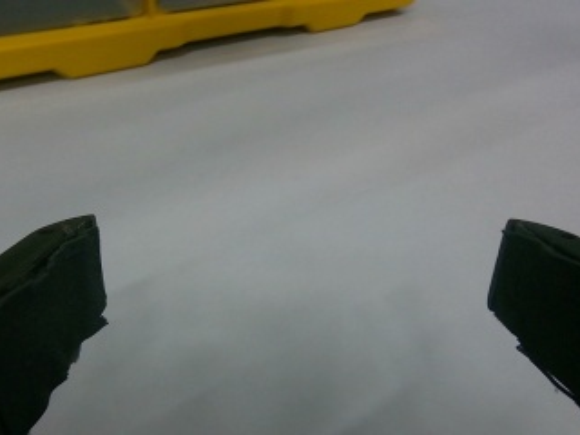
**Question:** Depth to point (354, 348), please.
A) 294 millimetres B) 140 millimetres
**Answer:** B

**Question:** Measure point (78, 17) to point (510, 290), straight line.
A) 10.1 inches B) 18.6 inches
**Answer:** A

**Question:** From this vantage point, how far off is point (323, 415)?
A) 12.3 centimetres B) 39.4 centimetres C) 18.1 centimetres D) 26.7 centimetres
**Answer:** A

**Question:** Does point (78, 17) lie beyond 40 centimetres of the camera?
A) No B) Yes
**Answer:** A

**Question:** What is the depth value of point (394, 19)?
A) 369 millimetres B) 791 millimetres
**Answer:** A

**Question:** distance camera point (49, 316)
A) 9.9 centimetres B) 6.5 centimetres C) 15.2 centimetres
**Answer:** B

